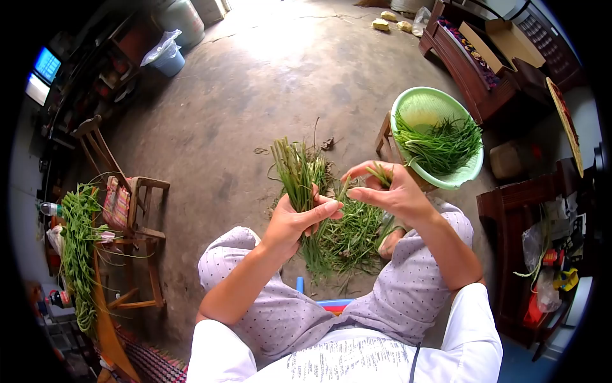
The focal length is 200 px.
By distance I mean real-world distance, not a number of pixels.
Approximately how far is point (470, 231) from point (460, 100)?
1.014 m

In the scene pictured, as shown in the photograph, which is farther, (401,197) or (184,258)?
(184,258)

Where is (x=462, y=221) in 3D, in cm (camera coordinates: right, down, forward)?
(33.2, 6.3, 32.3)

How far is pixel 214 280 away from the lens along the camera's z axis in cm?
33.9

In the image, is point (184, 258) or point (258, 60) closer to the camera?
point (184, 258)

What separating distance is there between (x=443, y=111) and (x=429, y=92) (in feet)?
0.300

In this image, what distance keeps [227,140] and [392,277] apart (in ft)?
3.133

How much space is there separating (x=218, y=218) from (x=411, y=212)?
2.777 ft

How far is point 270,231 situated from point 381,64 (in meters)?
1.190

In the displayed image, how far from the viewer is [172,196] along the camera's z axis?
92.8cm

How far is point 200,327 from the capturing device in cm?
25.5

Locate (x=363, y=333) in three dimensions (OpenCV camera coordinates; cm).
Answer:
(12.6, 32.4, 35.3)

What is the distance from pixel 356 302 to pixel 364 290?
319 millimetres

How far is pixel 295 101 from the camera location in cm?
93.4

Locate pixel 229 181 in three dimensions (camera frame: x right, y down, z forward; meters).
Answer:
(-0.385, -0.051, 0.903)

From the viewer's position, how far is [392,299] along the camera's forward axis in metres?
0.398

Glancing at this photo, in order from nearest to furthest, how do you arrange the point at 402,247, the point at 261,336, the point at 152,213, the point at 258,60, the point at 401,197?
1. the point at 401,197
2. the point at 261,336
3. the point at 402,247
4. the point at 152,213
5. the point at 258,60

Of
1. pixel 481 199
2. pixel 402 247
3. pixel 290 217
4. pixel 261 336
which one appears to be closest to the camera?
pixel 290 217

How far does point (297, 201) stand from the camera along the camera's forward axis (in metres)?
0.276

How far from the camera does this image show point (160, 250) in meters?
0.881

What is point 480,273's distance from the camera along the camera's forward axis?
0.780 feet

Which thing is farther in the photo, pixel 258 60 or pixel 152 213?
pixel 258 60

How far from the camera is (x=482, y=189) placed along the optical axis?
77.7 cm
